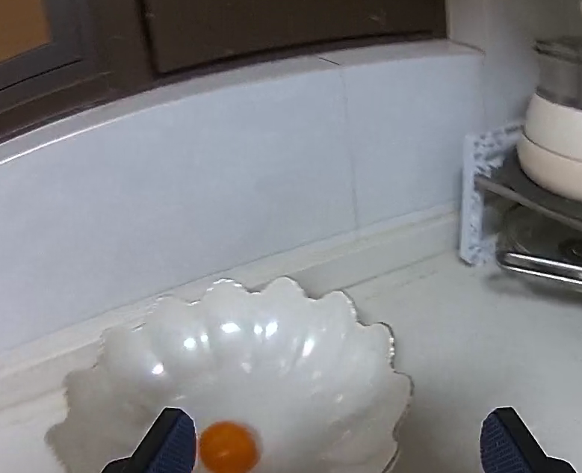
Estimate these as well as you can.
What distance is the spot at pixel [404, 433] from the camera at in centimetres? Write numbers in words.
Thirty-four centimetres.
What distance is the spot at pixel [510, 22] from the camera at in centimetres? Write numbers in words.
Forty-seven centimetres.
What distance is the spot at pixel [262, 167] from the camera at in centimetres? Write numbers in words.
Forty-five centimetres.
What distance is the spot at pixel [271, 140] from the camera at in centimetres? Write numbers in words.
Forty-four centimetres.
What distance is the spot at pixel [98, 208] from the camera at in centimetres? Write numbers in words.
Forty-one centimetres.
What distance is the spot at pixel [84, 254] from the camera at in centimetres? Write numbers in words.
Forty-two centimetres.
